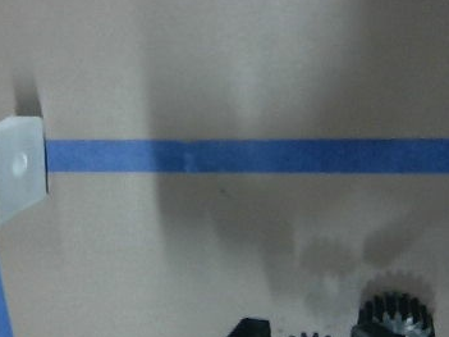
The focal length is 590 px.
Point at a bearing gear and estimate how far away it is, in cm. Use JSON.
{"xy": [395, 310], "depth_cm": 16.5}
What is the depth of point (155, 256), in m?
0.180
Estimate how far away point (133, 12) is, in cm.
15.8
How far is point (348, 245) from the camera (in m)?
0.169
